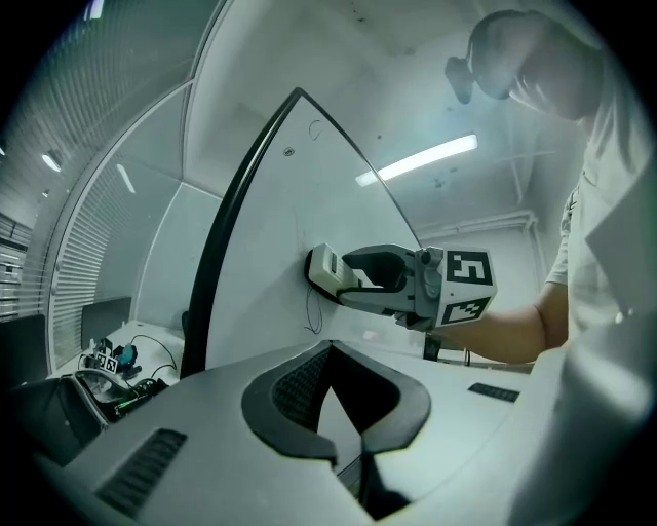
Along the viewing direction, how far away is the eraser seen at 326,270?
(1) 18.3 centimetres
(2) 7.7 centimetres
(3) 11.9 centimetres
1
